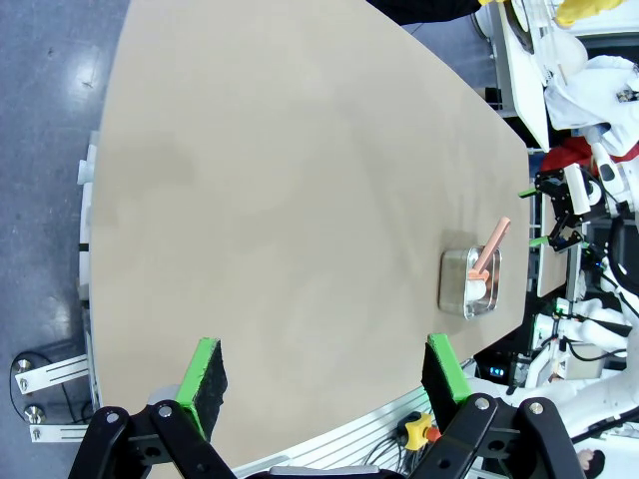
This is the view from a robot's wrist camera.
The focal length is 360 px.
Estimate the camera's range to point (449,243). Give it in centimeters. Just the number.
62.4
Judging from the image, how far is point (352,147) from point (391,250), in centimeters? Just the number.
15.5
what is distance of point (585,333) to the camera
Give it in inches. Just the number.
62.9
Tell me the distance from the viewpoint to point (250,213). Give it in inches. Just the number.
13.2
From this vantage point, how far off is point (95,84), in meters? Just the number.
0.893
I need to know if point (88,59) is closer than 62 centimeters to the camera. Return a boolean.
False
